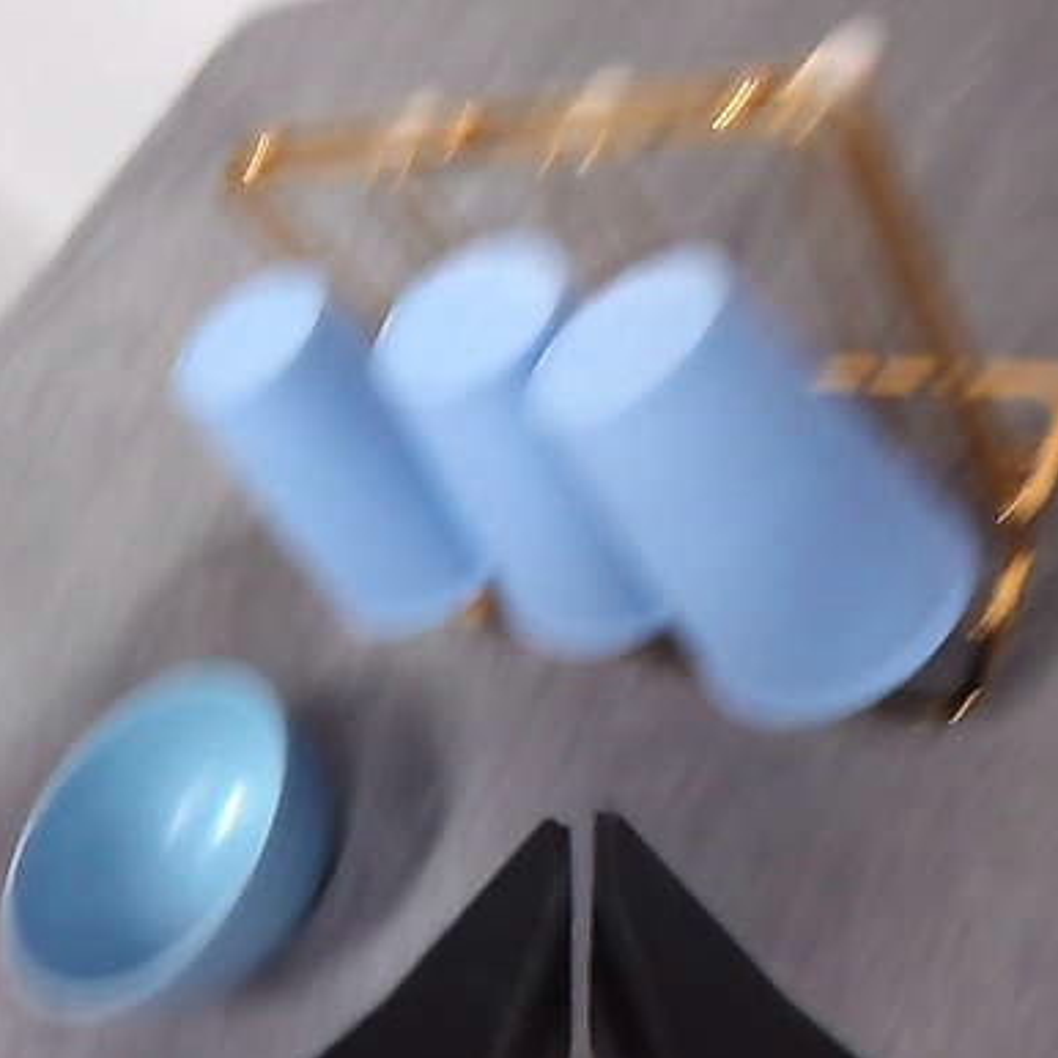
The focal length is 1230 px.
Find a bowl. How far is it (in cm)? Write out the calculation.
Location: (179, 834)
Edge pixels: (2, 936), (313, 768)
Size in the image = sqrt((313 - 2)^2 + (936 - 768)^2) = 353 px
Real size: about 12.3 cm
Distance = focal length * real size / size in the image = 1230 * 12.3 / 353 = 42.9 cm
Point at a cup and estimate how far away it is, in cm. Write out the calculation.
Location: (807, 555)
Edge pixels: (572, 318), (905, 678)
Size in the image = sqrt((905 - 572)^2 + (678 - 318)^2) = 490 px
Real size: about 11.8 cm
Distance = focal length * real size / size in the image = 1230 * 11.8 / 490 = 29.6 cm
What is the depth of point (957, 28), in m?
0.498
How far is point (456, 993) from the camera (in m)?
0.087
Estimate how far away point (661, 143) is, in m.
0.588
